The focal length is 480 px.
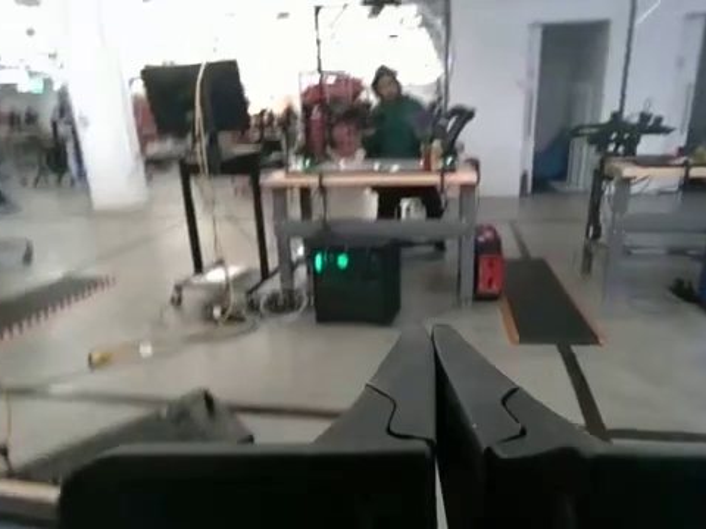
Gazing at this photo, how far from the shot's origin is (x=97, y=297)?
11.256 feet

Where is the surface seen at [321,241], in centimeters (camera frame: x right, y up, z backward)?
(-17.5, 13.1, -276.9)

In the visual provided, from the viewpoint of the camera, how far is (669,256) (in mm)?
3066

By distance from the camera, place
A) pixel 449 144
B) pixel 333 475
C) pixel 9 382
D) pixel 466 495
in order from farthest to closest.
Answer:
pixel 449 144, pixel 9 382, pixel 466 495, pixel 333 475

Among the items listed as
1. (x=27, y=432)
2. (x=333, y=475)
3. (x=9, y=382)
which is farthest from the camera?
(x=9, y=382)

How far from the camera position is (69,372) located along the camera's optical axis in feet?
8.10

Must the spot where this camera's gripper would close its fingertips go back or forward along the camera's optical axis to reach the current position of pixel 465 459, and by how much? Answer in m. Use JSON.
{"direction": "back", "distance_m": 0.038}

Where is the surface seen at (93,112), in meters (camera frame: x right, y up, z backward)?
(-2.521, 1.484, -4.788)

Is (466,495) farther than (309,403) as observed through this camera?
No

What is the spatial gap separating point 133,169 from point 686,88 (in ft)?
18.94

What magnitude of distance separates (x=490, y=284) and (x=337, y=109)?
1.57m

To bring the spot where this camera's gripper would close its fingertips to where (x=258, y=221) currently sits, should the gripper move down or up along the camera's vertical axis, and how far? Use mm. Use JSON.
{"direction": "up", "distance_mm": 306}

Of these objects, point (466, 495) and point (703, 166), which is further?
point (703, 166)

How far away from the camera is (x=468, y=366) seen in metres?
0.08

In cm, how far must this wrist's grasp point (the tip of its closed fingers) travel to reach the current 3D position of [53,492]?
52.8

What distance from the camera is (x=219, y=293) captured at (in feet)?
10.55

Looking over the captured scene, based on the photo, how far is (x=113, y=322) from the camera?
302.3cm

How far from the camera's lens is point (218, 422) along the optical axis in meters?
1.04

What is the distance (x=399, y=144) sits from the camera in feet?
10.46

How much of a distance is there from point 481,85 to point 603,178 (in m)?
2.59

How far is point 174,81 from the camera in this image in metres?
2.77

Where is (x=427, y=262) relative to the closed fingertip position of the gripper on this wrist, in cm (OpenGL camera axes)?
(57.4, 3.5, -360.4)

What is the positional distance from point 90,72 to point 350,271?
3.66 meters

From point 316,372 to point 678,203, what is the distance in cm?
251.3

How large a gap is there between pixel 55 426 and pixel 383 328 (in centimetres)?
160.2

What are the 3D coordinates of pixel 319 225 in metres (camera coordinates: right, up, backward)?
(-0.193, 0.235, -2.905)

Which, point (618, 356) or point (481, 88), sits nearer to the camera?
point (618, 356)
